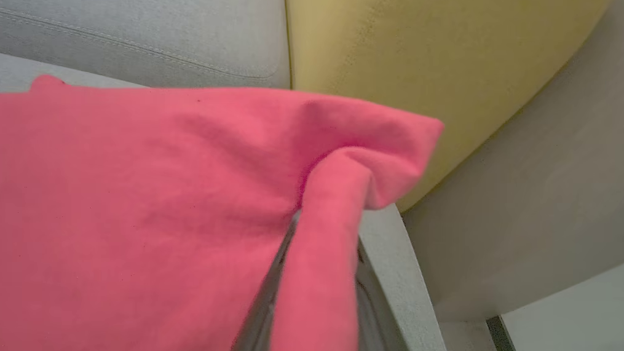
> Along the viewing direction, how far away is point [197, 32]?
424 mm.
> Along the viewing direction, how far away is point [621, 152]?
344 mm.
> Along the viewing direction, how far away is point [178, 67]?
395 mm.
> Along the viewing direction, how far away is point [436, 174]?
529 mm.
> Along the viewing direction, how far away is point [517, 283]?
500 mm.
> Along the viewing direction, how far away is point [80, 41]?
358 mm.
